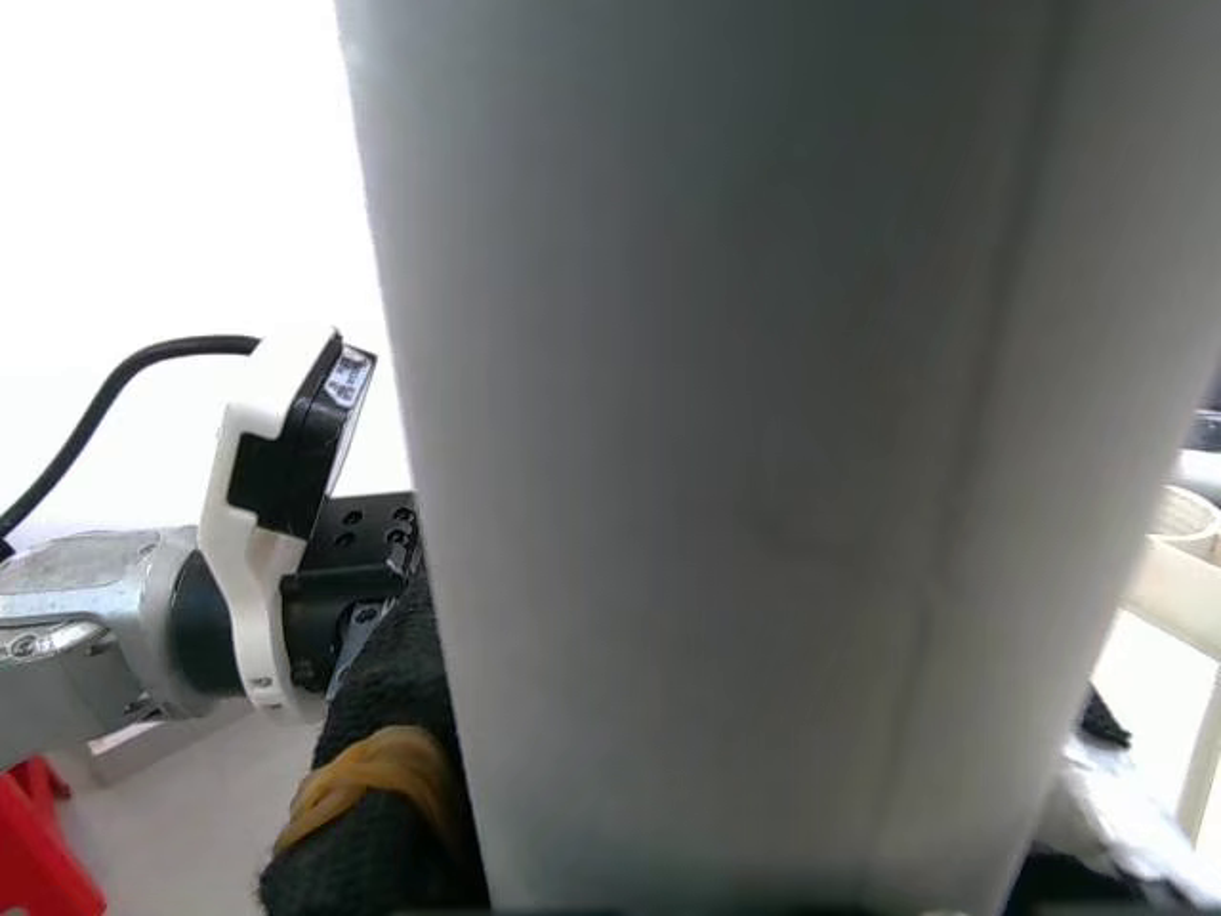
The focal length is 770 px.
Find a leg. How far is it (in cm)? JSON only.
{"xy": [764, 439], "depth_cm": 4.5}
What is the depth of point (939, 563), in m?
0.048
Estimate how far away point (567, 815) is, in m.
0.062
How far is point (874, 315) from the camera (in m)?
0.042
